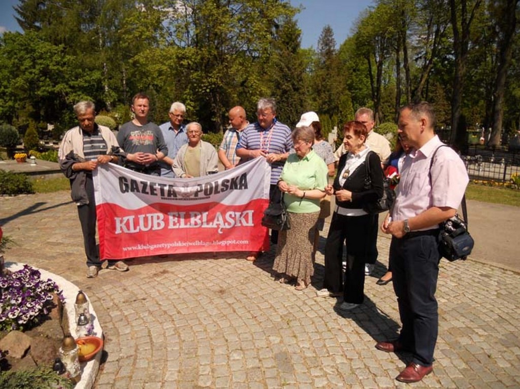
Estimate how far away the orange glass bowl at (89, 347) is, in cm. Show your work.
Edges: (76, 343), (103, 343)
Actual span ≈ 21.9 cm
Apparent span = 103 - 76 = 27 px
Focal length ≈ 390 px
Distance = focal length · actual span / apparent span = 390 · 21.9 / 27 = 316.3 cm
